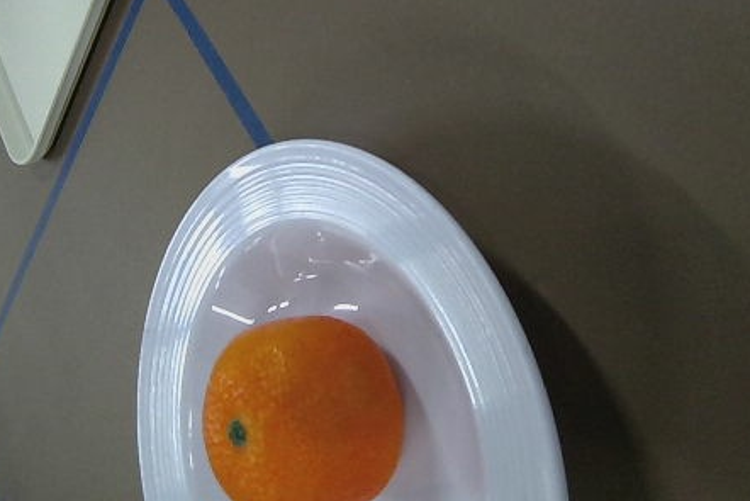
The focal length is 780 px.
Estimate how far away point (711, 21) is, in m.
0.214
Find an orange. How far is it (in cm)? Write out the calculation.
Position in the image: (302, 405)
Endpoints: (206, 444), (400, 393)
Apparent span = √((400 − 206)² + (444 − 393)²) = 201 px
True span ≈ 6.5 cm
Distance = focal length × true span / apparent span = 780 × 6.5 / 201 = 25.2 cm
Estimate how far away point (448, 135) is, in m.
0.279
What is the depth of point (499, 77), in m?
0.264
